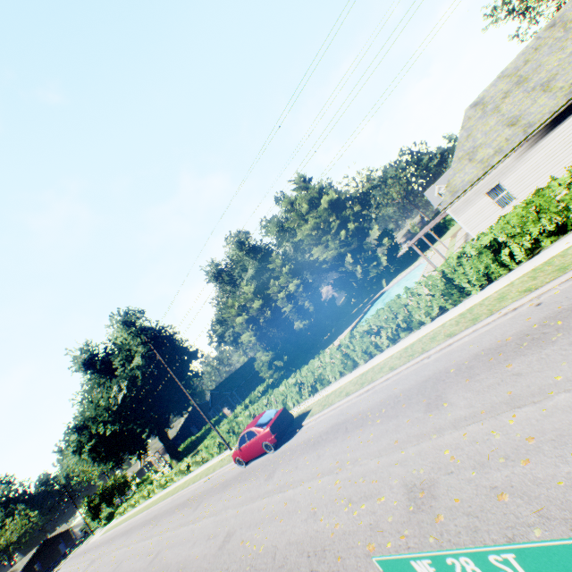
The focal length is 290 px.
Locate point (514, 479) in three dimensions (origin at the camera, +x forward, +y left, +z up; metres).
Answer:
(4.18, -3.33, -2.83)

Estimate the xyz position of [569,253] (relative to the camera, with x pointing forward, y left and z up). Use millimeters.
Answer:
(8586, -8519, 979)

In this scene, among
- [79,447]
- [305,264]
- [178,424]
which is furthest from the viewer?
[305,264]

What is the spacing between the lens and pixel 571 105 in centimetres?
1509

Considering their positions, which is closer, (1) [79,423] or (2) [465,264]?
(2) [465,264]

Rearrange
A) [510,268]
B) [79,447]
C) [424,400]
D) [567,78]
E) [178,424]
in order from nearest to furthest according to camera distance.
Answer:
[424,400] → [510,268] → [567,78] → [79,447] → [178,424]

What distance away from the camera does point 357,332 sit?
15.6m

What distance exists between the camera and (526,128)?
642 inches

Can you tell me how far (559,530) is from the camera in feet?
10.8

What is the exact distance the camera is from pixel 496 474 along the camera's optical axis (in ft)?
14.6

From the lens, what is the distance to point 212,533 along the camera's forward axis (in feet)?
37.0

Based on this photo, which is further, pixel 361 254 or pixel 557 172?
pixel 361 254

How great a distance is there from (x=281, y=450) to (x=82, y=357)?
38.0 metres

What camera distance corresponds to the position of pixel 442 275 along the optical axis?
12266mm

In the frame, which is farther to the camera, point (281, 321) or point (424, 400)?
point (281, 321)

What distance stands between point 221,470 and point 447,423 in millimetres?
18727

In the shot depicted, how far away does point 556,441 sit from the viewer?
418cm

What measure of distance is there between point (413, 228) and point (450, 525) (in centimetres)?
7425

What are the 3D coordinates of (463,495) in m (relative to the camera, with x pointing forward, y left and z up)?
(4.57, -2.83, -3.35)

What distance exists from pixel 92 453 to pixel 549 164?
54.2 metres

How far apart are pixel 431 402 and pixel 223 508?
10786 millimetres

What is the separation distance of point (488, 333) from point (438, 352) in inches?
73.5

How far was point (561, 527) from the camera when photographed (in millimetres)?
3303
